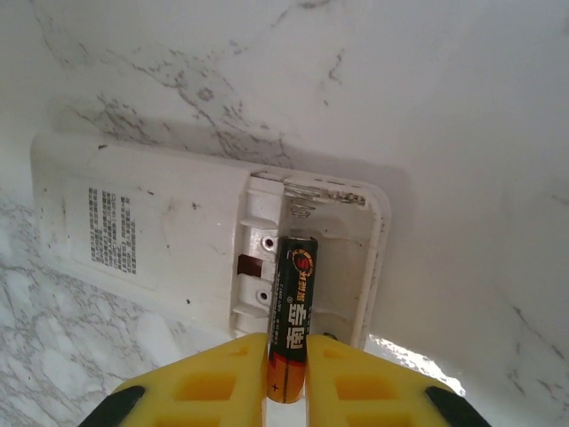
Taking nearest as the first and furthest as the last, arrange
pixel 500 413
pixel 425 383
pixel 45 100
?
1. pixel 425 383
2. pixel 500 413
3. pixel 45 100

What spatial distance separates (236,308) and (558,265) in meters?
0.082

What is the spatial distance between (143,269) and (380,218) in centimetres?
7.4

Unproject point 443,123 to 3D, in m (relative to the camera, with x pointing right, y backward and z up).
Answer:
(0.039, -0.085, 0.023)

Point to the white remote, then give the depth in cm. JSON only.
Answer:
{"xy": [151, 231], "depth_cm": 10.5}

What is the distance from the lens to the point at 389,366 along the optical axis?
0.071m

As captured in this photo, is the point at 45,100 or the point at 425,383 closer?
the point at 425,383

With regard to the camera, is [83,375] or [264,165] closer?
[264,165]

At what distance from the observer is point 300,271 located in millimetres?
87

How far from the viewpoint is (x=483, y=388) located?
9.3 cm

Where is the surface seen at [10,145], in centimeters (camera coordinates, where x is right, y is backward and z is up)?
(-12.0, -15.2, 3.1)

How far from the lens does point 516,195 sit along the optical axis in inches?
3.21

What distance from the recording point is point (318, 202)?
0.303 feet

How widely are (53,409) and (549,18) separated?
0.249 metres

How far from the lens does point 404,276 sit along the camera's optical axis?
0.095 meters

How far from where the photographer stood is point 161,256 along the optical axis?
0.106 m

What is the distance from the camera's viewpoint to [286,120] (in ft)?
0.329

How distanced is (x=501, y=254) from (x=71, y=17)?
6.21 inches
